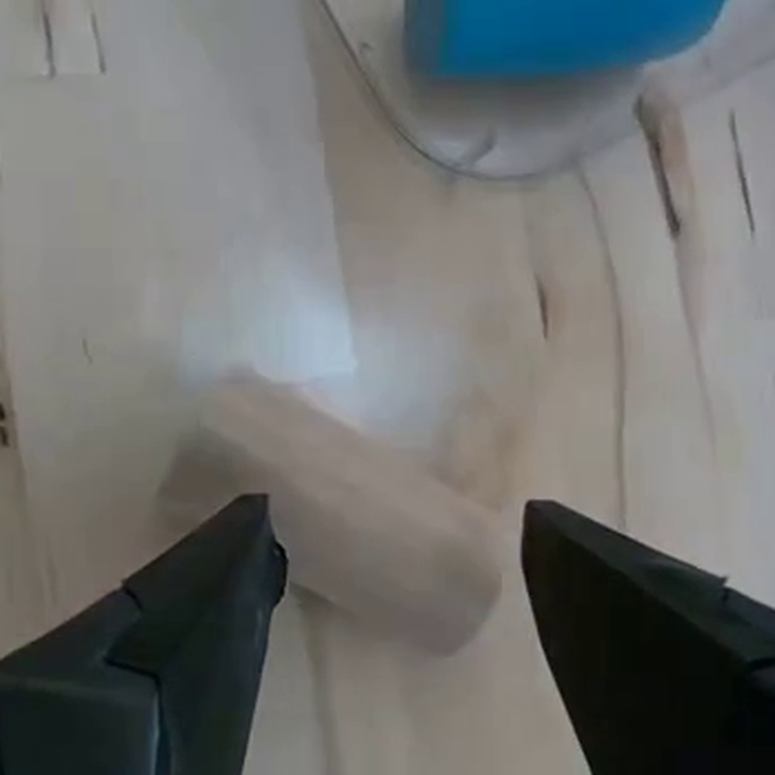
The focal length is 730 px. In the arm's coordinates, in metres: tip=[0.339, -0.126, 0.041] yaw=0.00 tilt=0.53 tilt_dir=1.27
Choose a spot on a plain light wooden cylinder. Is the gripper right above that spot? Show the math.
Plain light wooden cylinder: pixel (391, 542)
Where the gripper would land: (361, 520)
Offset right in the image ≈ 0.006 m
Offset up in the image ≈ -0.004 m
Image right, in the arm's axes = (cos(yaw), sin(yaw)) = (cos(0.00), sin(0.00)) = (1.000, 0.000)
Image up, in the arm's axes = (-sin(yaw), cos(yaw)) = (0.000, 1.000)
Move = offset right × image right + offset up × image up = 0.006 × (1.000, 0.000) + (-0.004) × (0.000, 1.000) = (0.006, -0.004) m
New position = tip + move = (0.339, -0.126) + (0.006, -0.004) = (0.345, -0.130) m
Length of the move = √(0.006² + (-0.004)²) = 0.007 m
Lined up (within 0.02 m)? 0.007 < 0.02, so yes
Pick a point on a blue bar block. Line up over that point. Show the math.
Blue bar block: pixel (485, 41)
Where the gripper would land: (361, 520)
Offset right in the image ≈ 0.020 m
Offset up in the image ≈ 0.092 m
Image right, in the arm's axes = (cos(yaw), sin(yaw)) = (cos(0.00), sin(0.00)) = (1.000, 0.000)
Image up, in the arm's axes = (-sin(yaw), cos(yaw)) = (0.000, 1.000)
Move = offset right × image right + offset up × image up = 0.020 × (1.000, 0.000) + 0.092 × (0.000, 1.000) = (0.020, 0.092) m
New position = tip + move = (0.339, -0.126) + (0.020, 0.092) = (0.359, -0.034) m
Length of the move = √(0.020² + 0.092²) = 0.094 m
Lined up already (within 0.02 m)? 0.094 ≥ 0.02, so no
